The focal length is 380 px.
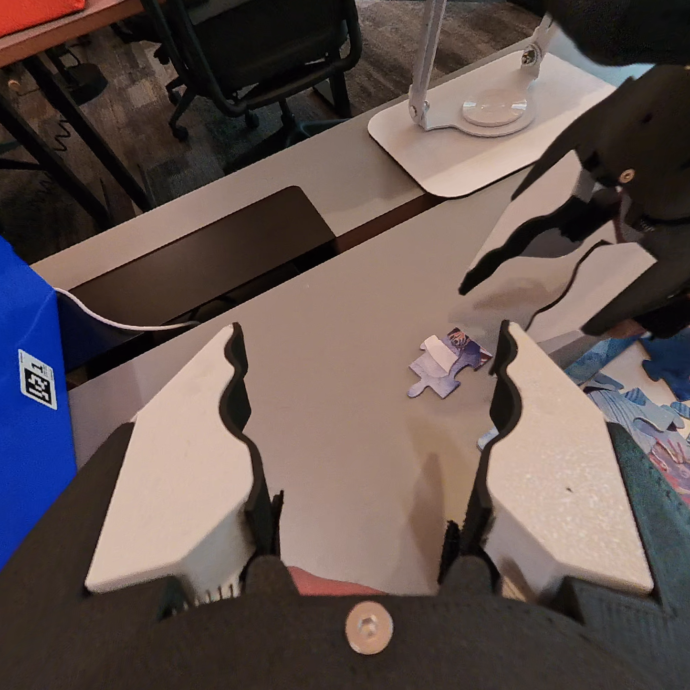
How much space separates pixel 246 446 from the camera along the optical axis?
0.268 ft

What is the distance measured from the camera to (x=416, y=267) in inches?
12.27

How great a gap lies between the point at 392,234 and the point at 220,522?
0.997 feet

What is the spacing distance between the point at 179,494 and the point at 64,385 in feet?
1.006

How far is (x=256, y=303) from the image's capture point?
1.069 feet

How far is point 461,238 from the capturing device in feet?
1.040

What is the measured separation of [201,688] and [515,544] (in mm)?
49

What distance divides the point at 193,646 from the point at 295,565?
0.191 meters

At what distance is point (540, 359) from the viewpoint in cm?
10.4

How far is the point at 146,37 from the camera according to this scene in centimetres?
169.3

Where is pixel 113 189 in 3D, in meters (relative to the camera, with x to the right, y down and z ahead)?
(-1.081, -0.728, 1.944)

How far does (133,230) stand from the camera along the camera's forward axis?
41.2 cm

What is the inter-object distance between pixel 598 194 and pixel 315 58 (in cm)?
128.6

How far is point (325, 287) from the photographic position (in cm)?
32.0

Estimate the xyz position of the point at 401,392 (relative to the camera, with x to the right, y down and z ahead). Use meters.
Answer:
(0.039, 0.033, 0.257)

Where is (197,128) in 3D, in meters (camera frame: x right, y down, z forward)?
(-0.738, -1.100, 2.081)

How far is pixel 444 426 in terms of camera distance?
9.39 inches
